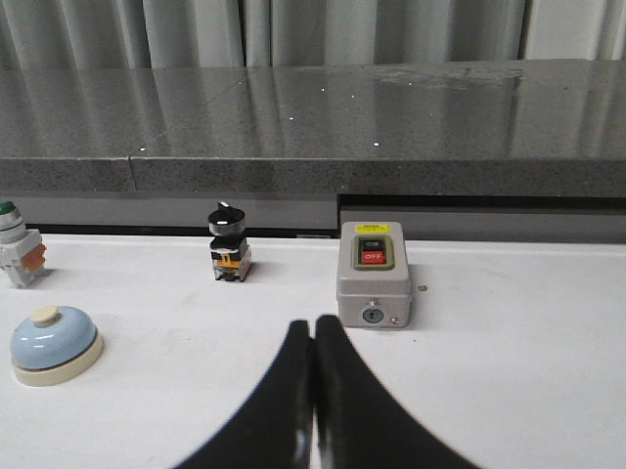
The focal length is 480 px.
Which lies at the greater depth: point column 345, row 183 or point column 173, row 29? point column 173, row 29
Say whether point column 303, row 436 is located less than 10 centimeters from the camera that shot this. yes
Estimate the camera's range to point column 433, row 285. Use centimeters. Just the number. 44.8
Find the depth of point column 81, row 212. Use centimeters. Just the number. 56.6
